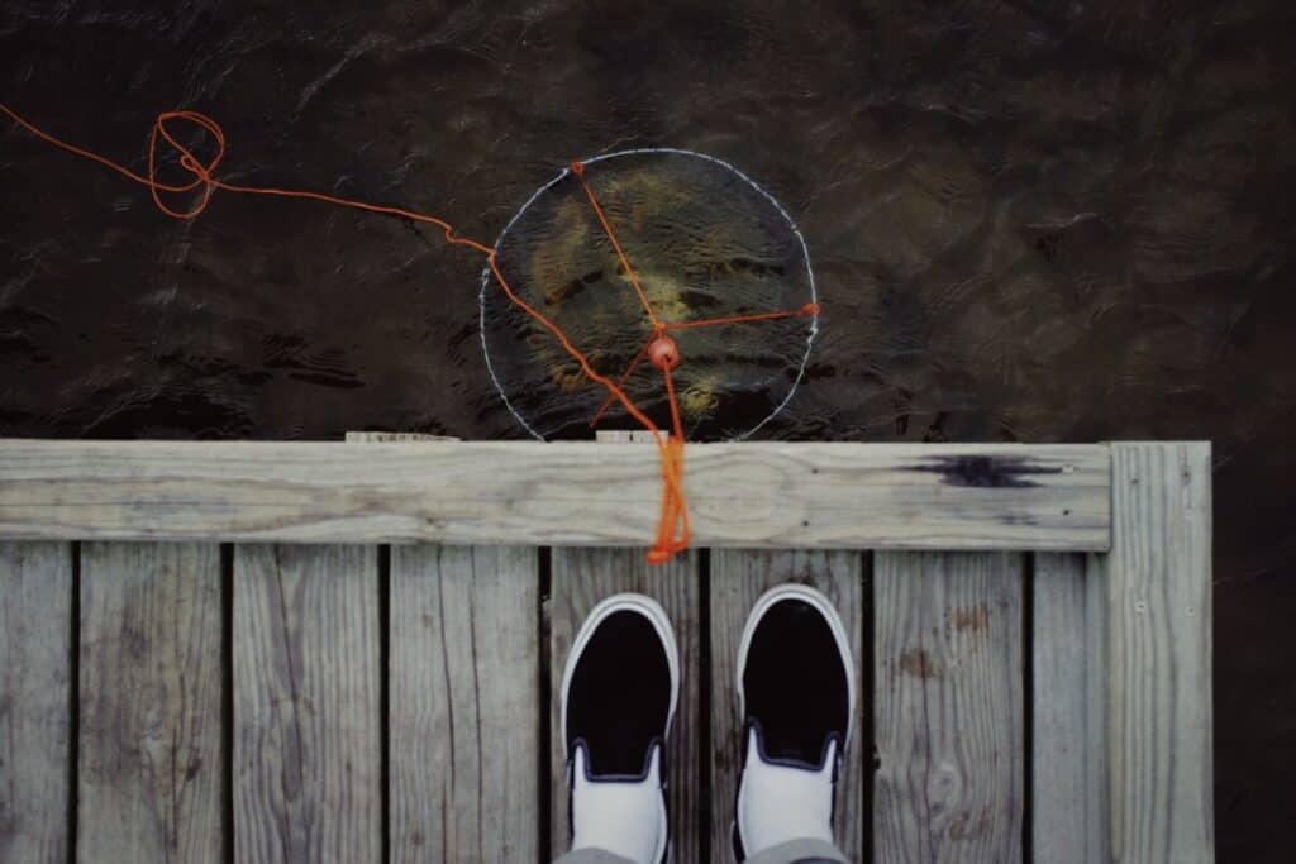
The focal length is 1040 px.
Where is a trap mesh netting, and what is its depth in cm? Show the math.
Position in the image: (681, 281)
Edges: (481, 310), (813, 283)
Apparent span = √((813 − 481)² + (310 − 283)²) = 333 px
Real span ≈ 39.9 cm
Distance from the camera = focal length × real span / apparent span = 1040 × 39.9 / 333 = 124.6 cm
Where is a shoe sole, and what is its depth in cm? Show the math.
Position in the image: (832, 626)
Edges: (761, 595), (854, 721)
Apparent span = √((854 − 761)² + (721 − 595)²) = 157 px
Real span ≈ 14.4 cm
Distance from the camera = focal length × real span / apparent span = 1040 × 14.4 / 157 = 95.4 cm
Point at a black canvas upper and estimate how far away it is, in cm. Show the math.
Position in the image: (796, 685)
Edges: (789, 597), (803, 765)
Apparent span = √((803 − 789)² + (765 − 597)²) = 169 px
Real span ≈ 15.7 cm
Distance from the camera = focal length × real span / apparent span = 1040 × 15.7 / 169 = 96.6 cm
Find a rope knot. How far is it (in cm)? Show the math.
Position in the image: (185, 162)
Edges: (182, 218), (186, 111)
Apparent span = √((186 − 182)² + (218 − 111)²) = 107 px
Real span ≈ 13.0 cm
Distance from the camera = focal length × real span / apparent span = 1040 × 13.0 / 107 = 126.4 cm
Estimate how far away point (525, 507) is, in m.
0.921
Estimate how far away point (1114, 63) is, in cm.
126.3
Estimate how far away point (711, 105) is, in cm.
125.9
